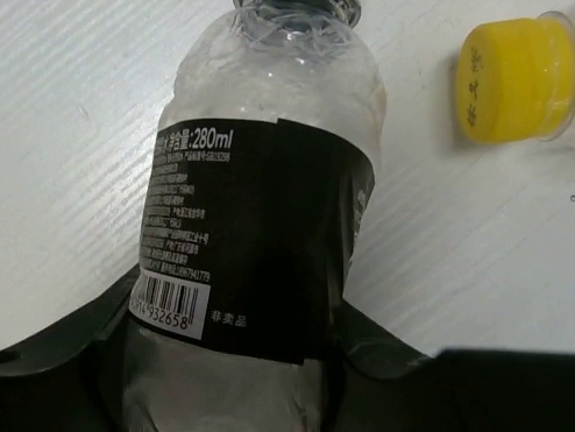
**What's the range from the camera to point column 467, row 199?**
15.6 centimetres

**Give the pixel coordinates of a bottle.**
column 255, row 231

